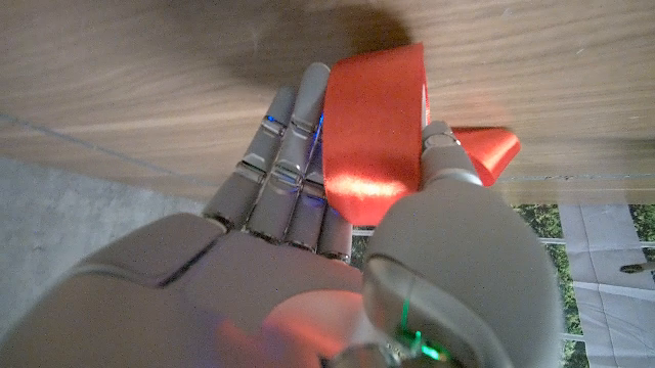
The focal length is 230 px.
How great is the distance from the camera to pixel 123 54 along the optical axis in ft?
0.50

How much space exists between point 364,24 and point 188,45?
108mm

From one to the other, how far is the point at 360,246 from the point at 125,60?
1.985 feet

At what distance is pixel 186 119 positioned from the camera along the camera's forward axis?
23.1 centimetres

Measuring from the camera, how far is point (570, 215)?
0.58 m

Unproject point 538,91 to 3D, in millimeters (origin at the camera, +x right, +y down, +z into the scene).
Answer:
(154, -69, 170)

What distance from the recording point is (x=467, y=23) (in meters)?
0.12

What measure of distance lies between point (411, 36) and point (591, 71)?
12.4 cm

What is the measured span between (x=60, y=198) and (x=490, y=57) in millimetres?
704

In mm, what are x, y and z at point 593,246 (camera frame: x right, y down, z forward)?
(634, 123, 553)

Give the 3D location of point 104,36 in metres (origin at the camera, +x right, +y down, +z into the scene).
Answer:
(-0.137, -0.087, 0.138)

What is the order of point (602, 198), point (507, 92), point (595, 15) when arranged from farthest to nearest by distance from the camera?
point (602, 198) > point (507, 92) > point (595, 15)

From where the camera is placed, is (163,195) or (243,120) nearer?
(243,120)

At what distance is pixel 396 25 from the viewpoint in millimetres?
122

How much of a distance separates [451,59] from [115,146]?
16.09 inches

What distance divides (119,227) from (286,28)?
65.8 cm

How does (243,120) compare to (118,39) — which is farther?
(243,120)

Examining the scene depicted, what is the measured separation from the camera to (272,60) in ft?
0.49

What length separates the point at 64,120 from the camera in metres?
0.24

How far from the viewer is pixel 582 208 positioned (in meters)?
0.58

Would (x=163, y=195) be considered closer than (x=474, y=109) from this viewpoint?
No

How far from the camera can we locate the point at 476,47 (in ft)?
0.44

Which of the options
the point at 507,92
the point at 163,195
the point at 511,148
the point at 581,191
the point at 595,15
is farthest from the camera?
the point at 163,195
